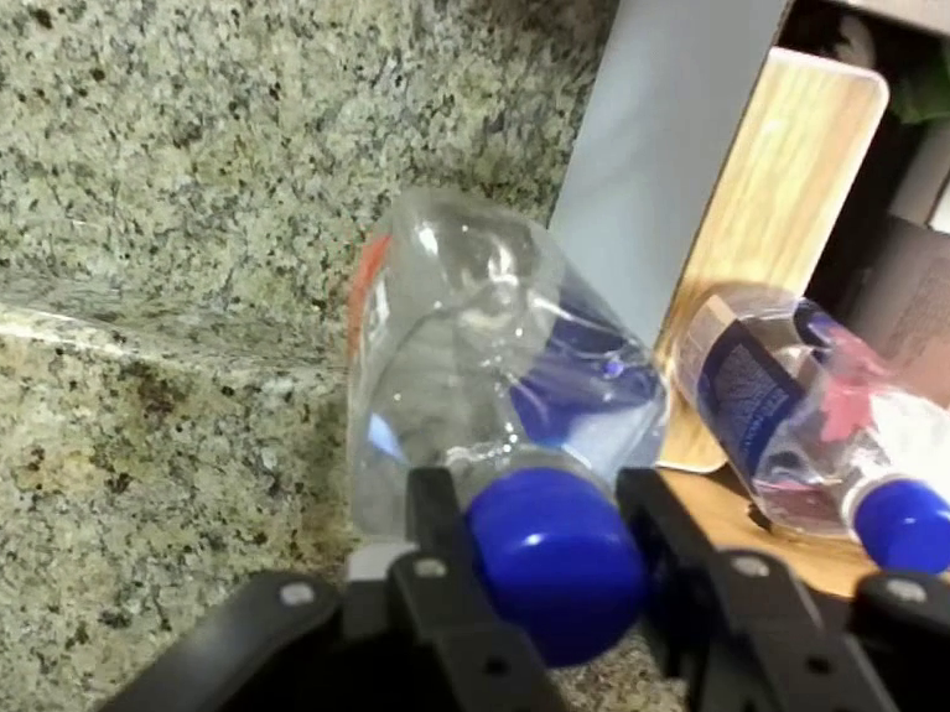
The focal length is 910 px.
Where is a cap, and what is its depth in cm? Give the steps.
Location: (562, 571)
Opposite edges: (512, 472), (603, 652)
Span in the image = √((603 − 512)² + (652 − 472)²) = 202 px
True span ≈ 3.3 cm
Depth = focal length × true span ÷ span in the image = 910 × 3.3 ÷ 202 = 14.9 cm
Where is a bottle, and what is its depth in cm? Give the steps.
Location: (826, 431)
Opposite edges: (763, 510), (885, 367)
Span in the image = √((885 − 763)² + (510 − 367)²) = 188 px
True span ≈ 7.3 cm
Depth = focal length × true span ÷ span in the image = 910 × 7.3 ÷ 188 = 35.3 cm
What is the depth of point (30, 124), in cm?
56.3
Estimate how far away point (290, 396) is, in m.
0.52
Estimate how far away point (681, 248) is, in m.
0.35
